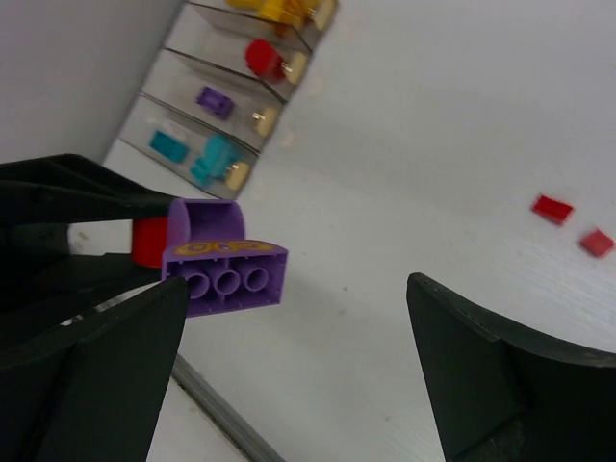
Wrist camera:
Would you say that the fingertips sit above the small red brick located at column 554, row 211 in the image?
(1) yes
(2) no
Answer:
2
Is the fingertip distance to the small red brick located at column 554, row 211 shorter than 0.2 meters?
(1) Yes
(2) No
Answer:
2
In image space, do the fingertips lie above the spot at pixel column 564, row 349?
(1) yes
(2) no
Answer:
1
